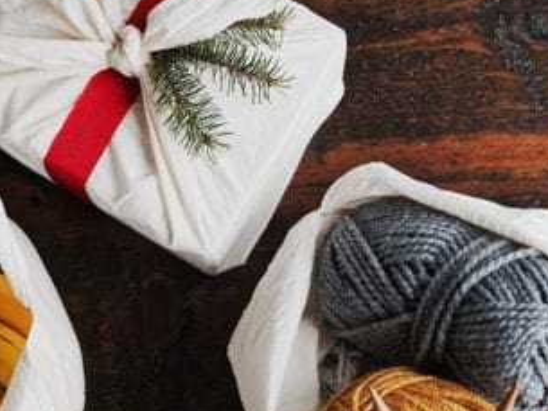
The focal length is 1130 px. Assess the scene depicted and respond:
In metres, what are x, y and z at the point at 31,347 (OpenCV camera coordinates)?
(-0.17, 0.10, 0.76)

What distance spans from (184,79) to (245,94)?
48mm

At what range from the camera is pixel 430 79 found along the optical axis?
955 millimetres

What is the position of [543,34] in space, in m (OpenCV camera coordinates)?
(0.22, -0.14, 0.97)

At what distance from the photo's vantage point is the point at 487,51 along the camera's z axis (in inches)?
37.9

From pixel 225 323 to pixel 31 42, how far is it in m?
0.27

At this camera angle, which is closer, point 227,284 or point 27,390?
point 27,390

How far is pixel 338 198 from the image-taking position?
82cm

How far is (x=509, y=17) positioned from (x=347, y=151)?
179mm

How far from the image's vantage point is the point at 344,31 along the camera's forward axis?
0.93 metres

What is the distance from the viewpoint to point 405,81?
0.95 m

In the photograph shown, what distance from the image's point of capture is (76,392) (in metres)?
0.83

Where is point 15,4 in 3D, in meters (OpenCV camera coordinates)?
(-0.19, -0.15, 0.83)

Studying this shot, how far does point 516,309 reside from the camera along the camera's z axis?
2.44 feet

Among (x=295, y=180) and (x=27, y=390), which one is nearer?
(x=27, y=390)

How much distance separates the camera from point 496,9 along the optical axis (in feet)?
3.18

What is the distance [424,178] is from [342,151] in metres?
0.07

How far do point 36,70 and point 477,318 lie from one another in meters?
0.37

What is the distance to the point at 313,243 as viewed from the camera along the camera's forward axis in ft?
2.68

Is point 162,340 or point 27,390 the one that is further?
point 162,340

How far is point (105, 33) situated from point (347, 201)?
8.5 inches
